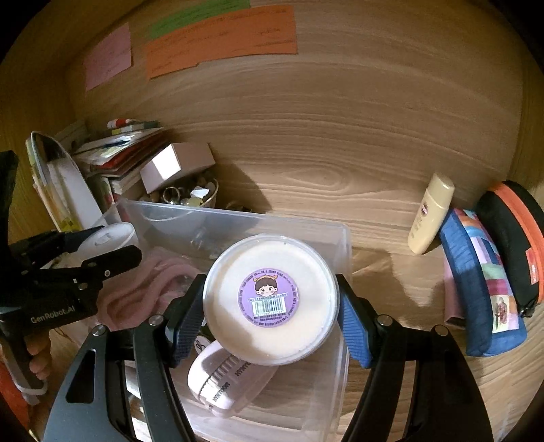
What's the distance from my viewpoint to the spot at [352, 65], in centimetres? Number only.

15.5

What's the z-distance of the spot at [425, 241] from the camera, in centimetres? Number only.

20.1

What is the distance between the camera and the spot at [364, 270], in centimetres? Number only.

21.3

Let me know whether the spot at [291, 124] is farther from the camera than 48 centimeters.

no

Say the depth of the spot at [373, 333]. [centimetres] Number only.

6.8

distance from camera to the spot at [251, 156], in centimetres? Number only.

25.8

